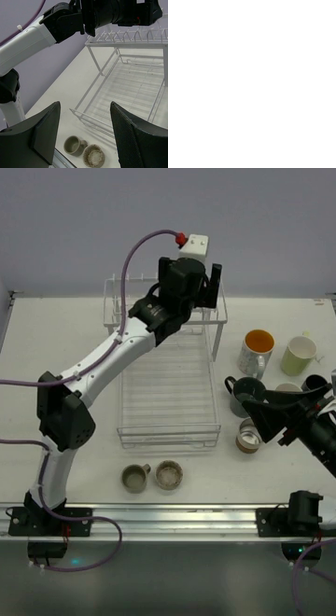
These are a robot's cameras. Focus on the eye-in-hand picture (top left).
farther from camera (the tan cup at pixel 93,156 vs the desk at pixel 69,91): desk
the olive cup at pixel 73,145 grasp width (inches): 2.9
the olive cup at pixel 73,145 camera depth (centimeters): 53.6
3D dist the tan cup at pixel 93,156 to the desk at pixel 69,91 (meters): 0.395
